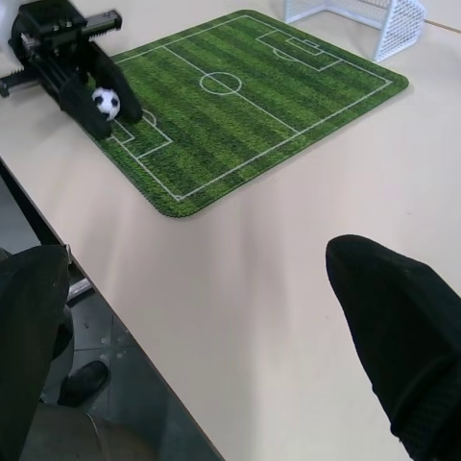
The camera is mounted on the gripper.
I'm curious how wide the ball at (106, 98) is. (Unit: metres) 0.022 metres
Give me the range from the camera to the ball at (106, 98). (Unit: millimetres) 266 millimetres
